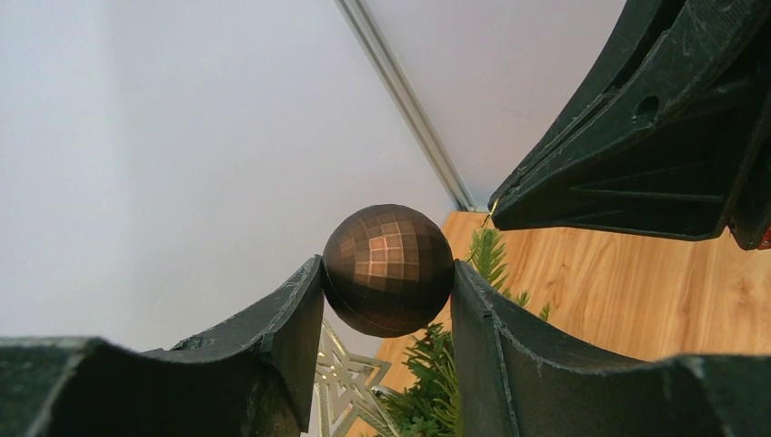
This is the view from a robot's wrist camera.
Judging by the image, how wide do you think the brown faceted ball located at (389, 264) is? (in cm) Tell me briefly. For the brown faceted ball located at (389, 264), the width is 4.2 centimetres.
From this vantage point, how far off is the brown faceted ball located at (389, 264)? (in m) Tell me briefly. Measured from the camera, the brown faceted ball located at (389, 264) is 0.123 metres away.
